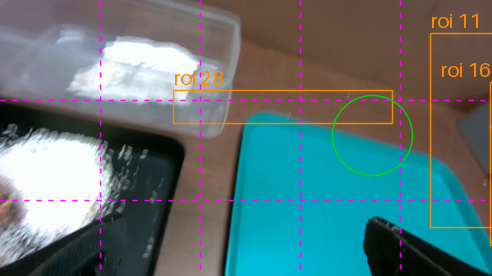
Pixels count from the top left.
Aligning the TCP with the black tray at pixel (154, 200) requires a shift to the left.
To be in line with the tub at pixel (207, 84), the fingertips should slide 4.7cm to the left.
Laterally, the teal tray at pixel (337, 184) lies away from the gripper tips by 14.3cm to the right.
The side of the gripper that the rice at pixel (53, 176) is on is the left.
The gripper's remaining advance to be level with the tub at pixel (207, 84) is 23.2cm.
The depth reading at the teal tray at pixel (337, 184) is 39.2cm.
